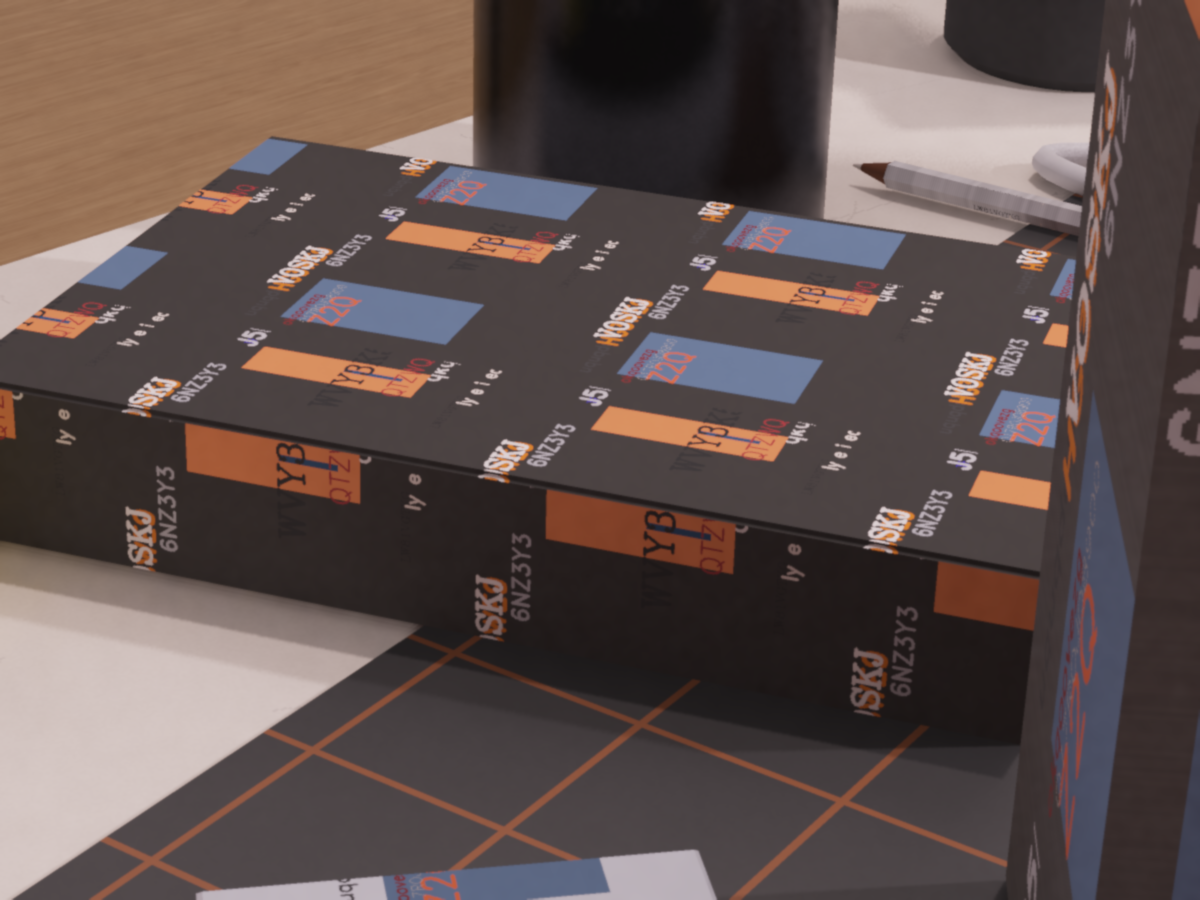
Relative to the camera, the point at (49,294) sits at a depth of 24.6 inches.
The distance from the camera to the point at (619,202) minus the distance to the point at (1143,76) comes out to 10.5 inches.
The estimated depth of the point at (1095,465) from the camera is 13.7 inches.
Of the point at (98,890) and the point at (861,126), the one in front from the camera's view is the point at (98,890).
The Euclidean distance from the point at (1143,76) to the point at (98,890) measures 8.0 inches.
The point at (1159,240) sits 11.9 inches from the camera.
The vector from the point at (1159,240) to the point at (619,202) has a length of 11.6 inches.
